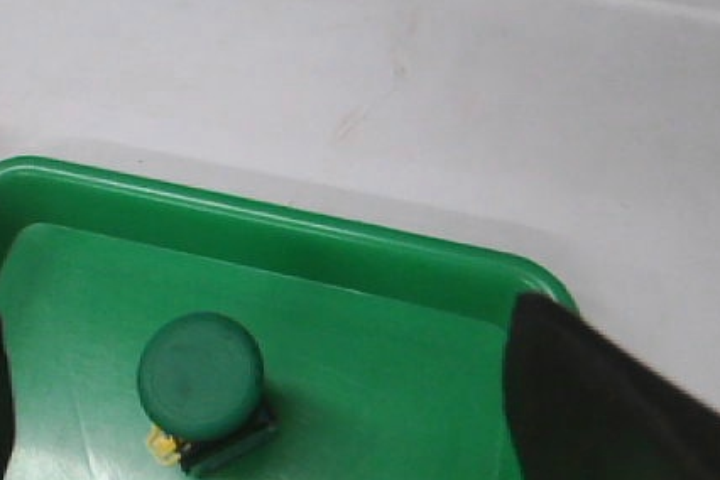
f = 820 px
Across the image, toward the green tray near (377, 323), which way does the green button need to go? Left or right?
right
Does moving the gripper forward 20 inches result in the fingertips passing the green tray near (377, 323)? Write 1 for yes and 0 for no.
1
